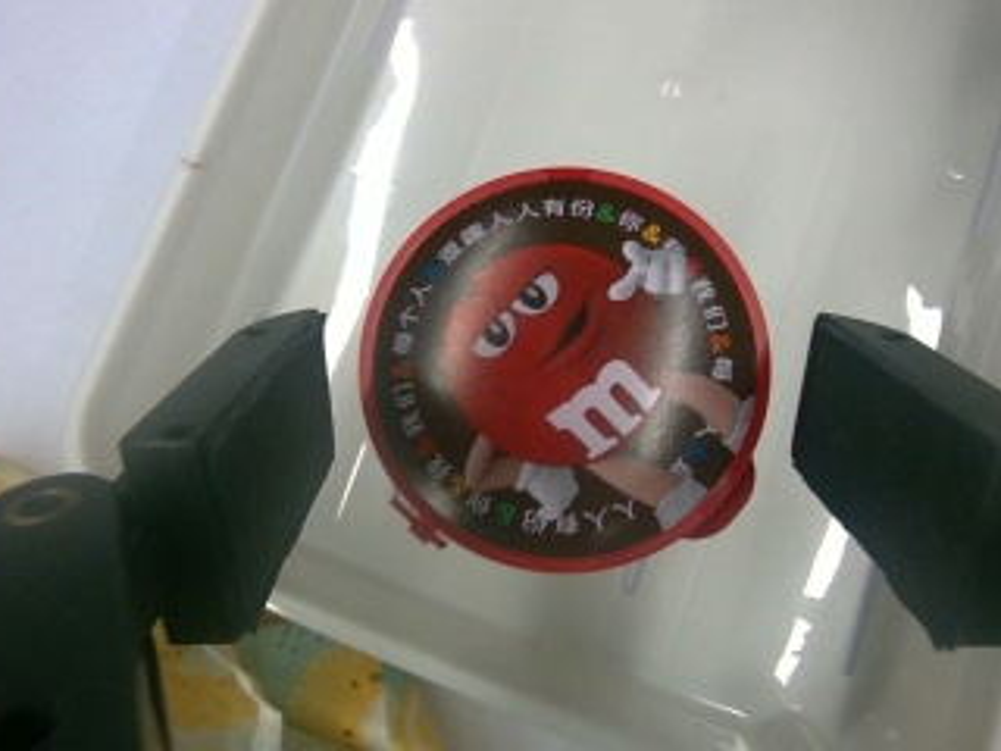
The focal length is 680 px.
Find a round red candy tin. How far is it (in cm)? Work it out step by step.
Position in the image: (567, 339)
Endpoints: (361, 370), (767, 370)
Span in pixels = 767 - 361 = 406 px
Real span ≈ 6.3 cm
Distance from the camera = focal length * real span / span in pixels = 680 * 6.3 / 406 = 10.6 cm
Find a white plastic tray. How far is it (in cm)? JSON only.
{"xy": [908, 145], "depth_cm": 18.3}
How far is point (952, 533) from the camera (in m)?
0.073
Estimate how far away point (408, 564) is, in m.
0.180
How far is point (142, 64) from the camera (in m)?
0.212
